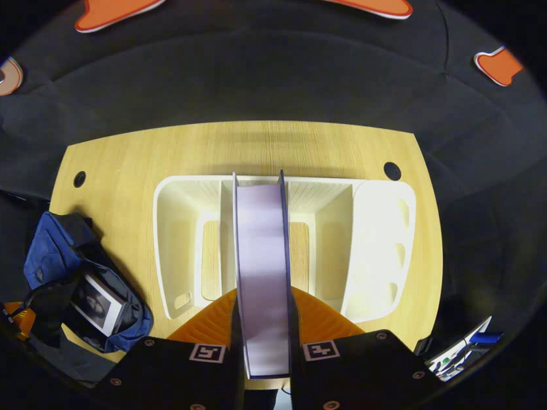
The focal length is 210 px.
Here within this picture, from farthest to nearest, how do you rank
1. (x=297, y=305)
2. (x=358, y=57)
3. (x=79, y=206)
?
(x=79, y=206), (x=358, y=57), (x=297, y=305)

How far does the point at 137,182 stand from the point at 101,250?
215 millimetres

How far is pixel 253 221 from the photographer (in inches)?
5.45

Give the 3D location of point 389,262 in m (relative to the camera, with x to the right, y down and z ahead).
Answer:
(0.168, 0.093, 0.256)

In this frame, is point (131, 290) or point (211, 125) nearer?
point (131, 290)

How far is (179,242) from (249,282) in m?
0.24

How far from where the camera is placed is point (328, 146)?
468 mm

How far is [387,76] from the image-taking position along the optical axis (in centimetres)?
24.0

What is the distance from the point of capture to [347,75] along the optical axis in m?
0.26

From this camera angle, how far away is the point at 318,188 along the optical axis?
27.2 centimetres

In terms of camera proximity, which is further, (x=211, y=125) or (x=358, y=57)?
(x=211, y=125)

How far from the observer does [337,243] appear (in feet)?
1.01

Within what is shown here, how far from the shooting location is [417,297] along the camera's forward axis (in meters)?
0.40

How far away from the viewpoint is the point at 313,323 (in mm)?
96

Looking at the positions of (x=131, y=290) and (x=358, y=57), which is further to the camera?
(x=131, y=290)

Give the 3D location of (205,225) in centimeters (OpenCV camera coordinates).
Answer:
(-13.7, 4.8, 40.3)

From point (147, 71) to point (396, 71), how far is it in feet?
1.30

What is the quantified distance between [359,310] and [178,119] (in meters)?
0.57

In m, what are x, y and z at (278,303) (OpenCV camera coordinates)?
(0.005, 0.074, 0.124)

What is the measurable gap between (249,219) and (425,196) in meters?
0.53

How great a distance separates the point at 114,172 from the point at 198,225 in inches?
12.07

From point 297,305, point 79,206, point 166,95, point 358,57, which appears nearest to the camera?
point 297,305

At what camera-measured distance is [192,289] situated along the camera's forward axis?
0.37m
